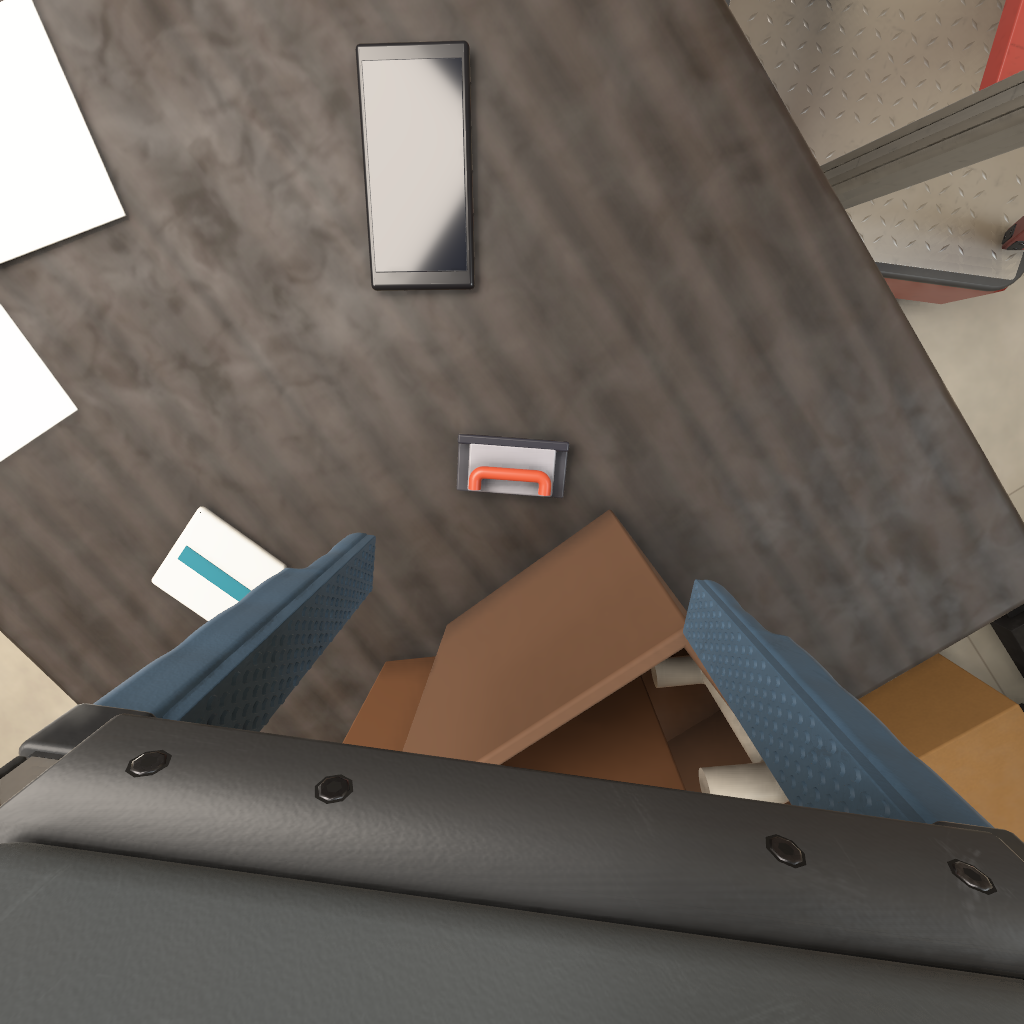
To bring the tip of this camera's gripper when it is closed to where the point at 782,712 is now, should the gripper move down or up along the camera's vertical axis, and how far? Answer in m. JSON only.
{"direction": "down", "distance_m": 0.022}

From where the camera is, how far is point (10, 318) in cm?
40.7

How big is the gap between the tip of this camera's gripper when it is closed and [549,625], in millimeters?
111

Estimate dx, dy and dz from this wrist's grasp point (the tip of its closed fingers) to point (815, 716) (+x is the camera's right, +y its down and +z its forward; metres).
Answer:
(0.063, 0.018, -0.089)

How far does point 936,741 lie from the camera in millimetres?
1044

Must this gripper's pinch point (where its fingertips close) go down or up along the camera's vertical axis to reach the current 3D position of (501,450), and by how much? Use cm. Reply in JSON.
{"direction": "up", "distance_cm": 7.9}

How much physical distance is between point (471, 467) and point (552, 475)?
6.6 cm

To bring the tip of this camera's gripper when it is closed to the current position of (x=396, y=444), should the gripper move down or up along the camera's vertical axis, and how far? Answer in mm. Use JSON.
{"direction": "up", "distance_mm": 86}

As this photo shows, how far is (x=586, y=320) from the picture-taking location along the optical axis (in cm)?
39.4

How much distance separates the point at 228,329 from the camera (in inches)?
15.92

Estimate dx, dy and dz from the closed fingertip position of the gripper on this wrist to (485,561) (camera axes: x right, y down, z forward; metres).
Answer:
(-0.031, 0.014, 0.237)

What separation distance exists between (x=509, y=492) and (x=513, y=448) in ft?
0.119

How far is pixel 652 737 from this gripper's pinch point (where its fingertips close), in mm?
180

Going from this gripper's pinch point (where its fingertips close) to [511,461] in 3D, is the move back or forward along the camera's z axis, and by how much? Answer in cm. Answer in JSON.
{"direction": "forward", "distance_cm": 20.2}

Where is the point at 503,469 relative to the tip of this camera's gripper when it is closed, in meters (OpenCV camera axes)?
(-0.014, -0.063, 0.192)

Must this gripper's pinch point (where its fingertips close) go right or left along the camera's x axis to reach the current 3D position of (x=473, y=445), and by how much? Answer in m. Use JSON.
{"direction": "left", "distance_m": 0.039}

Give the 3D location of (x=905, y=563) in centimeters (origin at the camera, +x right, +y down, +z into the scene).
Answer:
(33.5, 4.4, 43.0)

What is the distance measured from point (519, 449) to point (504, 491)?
0.120 ft

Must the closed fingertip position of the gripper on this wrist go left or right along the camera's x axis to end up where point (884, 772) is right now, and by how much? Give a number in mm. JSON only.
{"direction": "right", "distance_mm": 65}

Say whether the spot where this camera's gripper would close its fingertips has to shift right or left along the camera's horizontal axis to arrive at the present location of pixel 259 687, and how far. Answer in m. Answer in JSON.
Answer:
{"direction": "left", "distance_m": 0.066}
